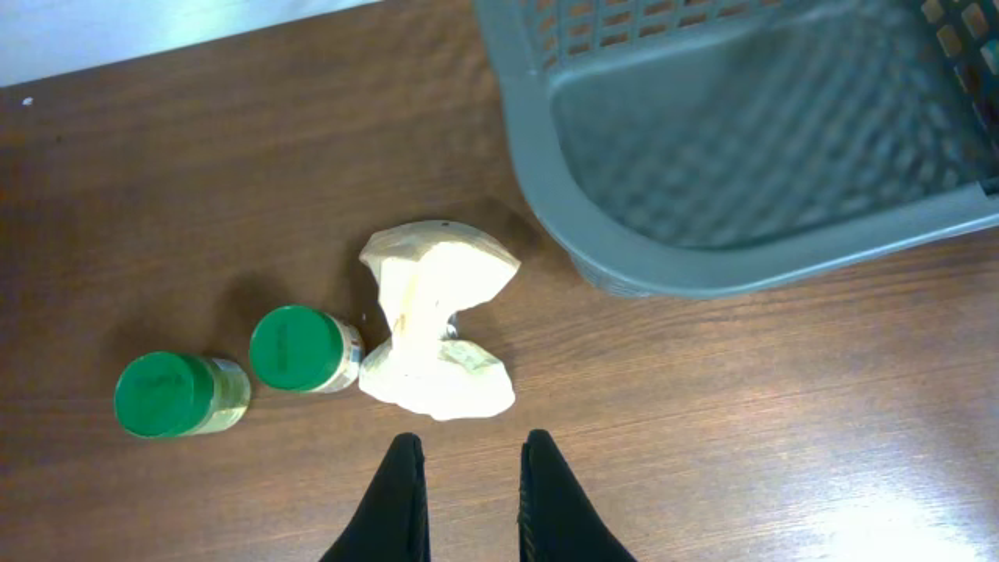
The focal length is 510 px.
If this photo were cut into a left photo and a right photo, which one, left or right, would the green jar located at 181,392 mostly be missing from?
right
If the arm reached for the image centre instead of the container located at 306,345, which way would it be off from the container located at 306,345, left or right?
right
